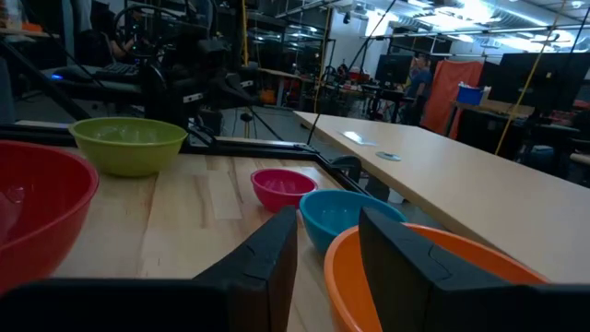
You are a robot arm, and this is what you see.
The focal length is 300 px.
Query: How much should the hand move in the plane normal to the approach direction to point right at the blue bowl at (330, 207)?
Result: The gripper should go 1.6 inches to the right and 6.6 inches down.
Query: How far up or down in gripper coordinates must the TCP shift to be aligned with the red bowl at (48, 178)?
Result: The gripper's vertical error to the red bowl at (48, 178), expressed in its own frame, is 2.7 inches down.
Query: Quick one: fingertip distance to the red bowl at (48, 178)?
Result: Around 13.8 inches to the red bowl at (48, 178).
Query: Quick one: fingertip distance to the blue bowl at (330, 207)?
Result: Around 14.5 inches to the blue bowl at (330, 207).
